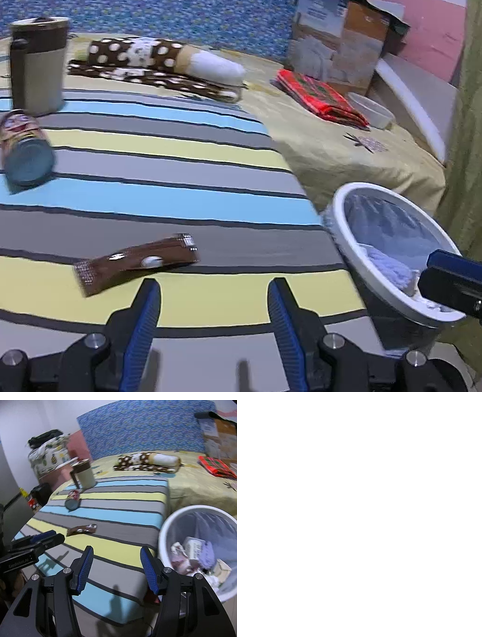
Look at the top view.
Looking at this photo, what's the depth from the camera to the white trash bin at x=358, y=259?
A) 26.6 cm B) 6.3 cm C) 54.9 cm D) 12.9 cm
A
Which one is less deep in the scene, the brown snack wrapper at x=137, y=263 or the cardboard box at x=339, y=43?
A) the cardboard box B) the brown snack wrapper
B
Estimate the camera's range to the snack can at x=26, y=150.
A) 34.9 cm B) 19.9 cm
B
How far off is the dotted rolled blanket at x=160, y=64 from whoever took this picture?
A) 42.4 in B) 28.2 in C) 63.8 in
B
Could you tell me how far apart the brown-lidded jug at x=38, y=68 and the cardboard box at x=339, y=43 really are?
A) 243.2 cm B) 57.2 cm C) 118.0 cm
C
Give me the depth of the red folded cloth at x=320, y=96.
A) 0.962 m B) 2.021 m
A
